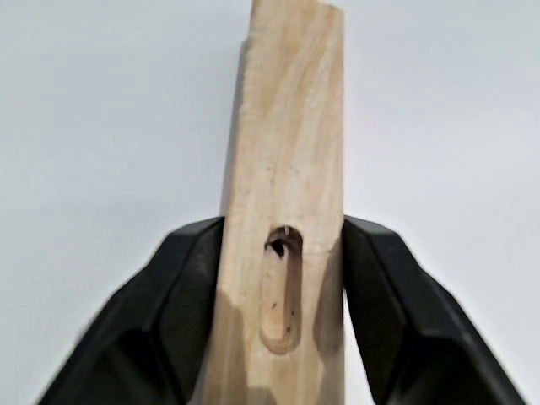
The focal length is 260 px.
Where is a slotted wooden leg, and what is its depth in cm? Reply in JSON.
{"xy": [276, 342], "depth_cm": 7.7}
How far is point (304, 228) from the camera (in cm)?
8.3
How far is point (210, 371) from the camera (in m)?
0.070
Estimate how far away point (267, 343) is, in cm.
7.5
